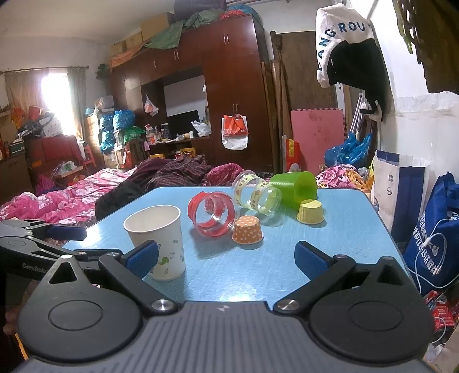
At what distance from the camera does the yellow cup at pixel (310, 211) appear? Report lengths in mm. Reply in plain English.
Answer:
It's about 334 mm away.
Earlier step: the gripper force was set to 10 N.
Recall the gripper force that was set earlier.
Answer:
10 N
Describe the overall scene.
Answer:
Several cups stand or lie on a table in a cluttered room, with a black gripper in the foreground. Behind the table are a bed with pink bedding, a large wooden wardrobe with a mirror, and a bright window. Bags and clothes are hung or piled around the room.
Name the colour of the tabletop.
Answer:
The tabletop is light blue.
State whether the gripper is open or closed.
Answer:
The gripper is open.
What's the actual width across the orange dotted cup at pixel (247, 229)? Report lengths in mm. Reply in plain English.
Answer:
My estimate is 42 mm.
